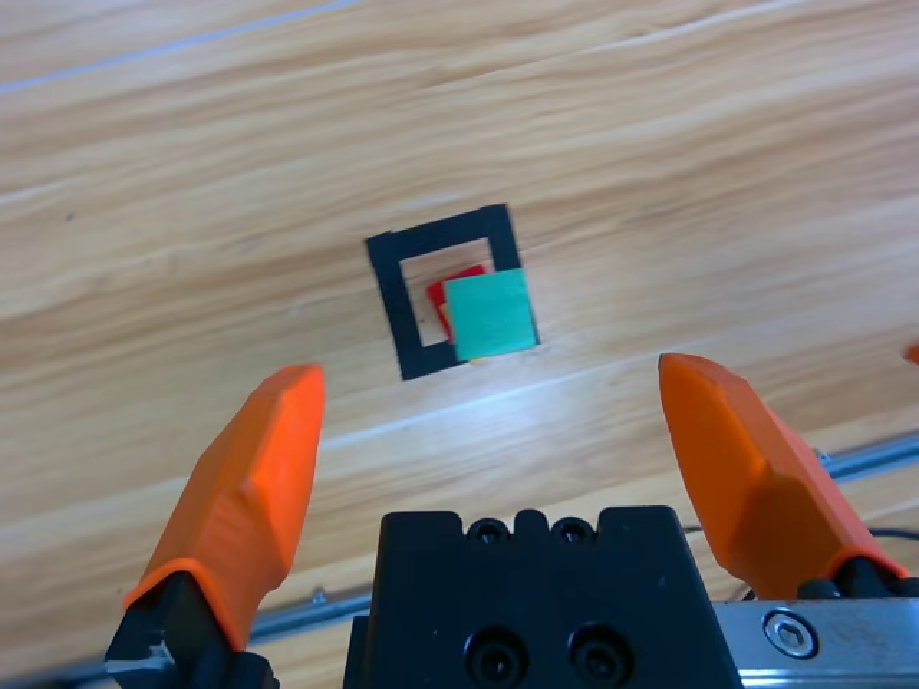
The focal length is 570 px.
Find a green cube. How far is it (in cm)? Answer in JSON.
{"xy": [493, 322], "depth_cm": 32.4}
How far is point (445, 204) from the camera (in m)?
0.392
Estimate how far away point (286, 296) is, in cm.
39.3
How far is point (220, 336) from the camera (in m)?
0.394
